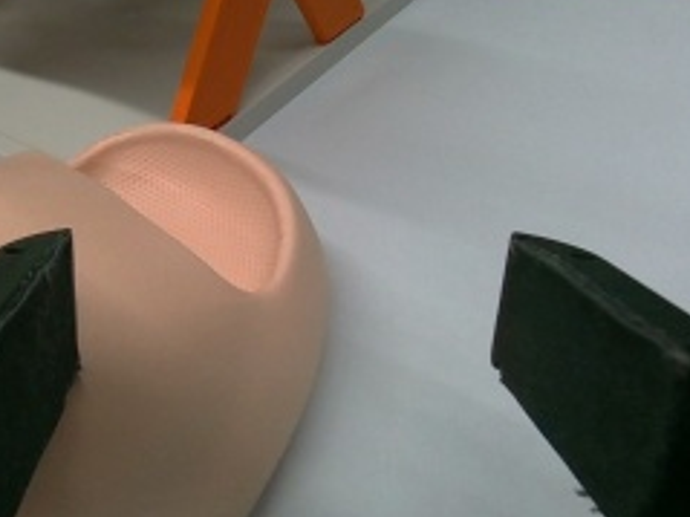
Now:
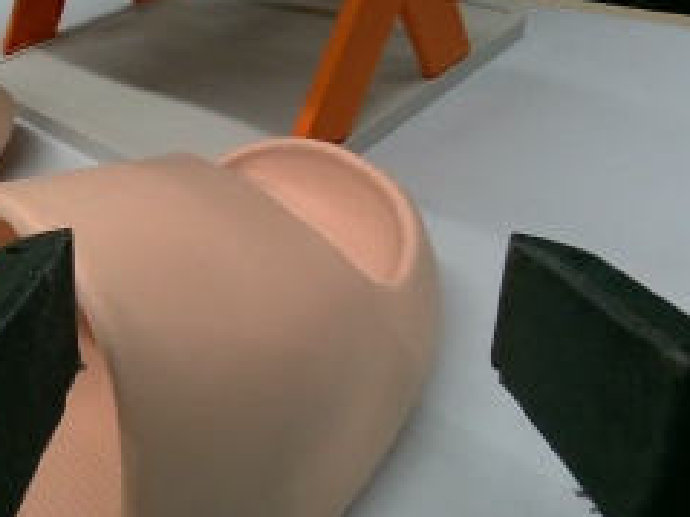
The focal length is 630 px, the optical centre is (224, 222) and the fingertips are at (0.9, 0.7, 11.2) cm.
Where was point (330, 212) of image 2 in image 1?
[208, 205]
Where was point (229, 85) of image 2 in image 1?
[109, 63]
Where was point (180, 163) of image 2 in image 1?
[18, 167]
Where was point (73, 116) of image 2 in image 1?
out of view
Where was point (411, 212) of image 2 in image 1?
[291, 201]
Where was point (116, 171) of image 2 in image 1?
out of view
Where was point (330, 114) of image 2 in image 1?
[211, 90]
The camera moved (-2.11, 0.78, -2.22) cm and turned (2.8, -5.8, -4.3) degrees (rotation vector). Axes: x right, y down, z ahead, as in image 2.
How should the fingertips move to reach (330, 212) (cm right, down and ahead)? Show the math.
Match in image 1: (208, 205)
Lens distortion: small
Without the rotation = (208, 205) rotated by (-2.8, 5.8, 4.3) degrees = (272, 237)
Disparity in x = 272 − 330 = -58 px
Pixels from centre = 272 − 224 = 48 px
Depth = (focal length × move right − pixels from centre × move ahead) ÷ disparity = (630 × (-2.11) − 48 × (-2.22)) ÷ (-58) = (-1329.3 − (-106.56)) ÷ (-58) = -1222.74 ÷ (-58) = 21.1 cm
Right of the camera = (x − centre x) × depth ÷ focal length = (330 − 224) × 21.1 ÷ 630 = 3.6 cm
Down from the camera = (y − centre y) × depth ÷ focal length = (212 − 222) × 21.1 ÷ 630 = -0.3 cm
Offset = (right, down, depth) − fingertips = (3.6, -0.3, 21.1) − (0.9, 0.7, 11.2) = (2.7, -1.0, 9.9) cm
Between the fingers? no
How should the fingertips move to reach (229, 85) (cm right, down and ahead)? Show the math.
Match in image 1: (109, 63)
Lens distortion: small
Without the rotation = (109, 63) rotated by (-2.8, 5.8, 4.3) degrees = (186, 92)
Disparity in x = 186 − 229 = -43 px
Pixels from centre = 186 − 224 = -38 px
Depth = (focal length × move right − pixels from centre × move ahead) ÷ disparity = (630 × (-2.11) − (-38) × (-2.22)) ÷ (-43) = (-1329.3 − 84.36) ÷ (-43) = -1413.66 ÷ (-43) = 32.9 cm
Right of the camera = (x − centre x) × depth ÷ focal length = (229 − 224) × 32.9 ÷ 630 = 0.3 cm
Down from the camera = (y − centre y) × depth ÷ focal length = (85 − 222) × 32.9 ÷ 630 = -7.2 cm
Offset = (right, down, depth) − fingertips = (0.3, -7.2, 32.9) − (0.9, 0.7, 11.2) = (-0.6, -7.9, 21.7) cm
Between the fingers? no
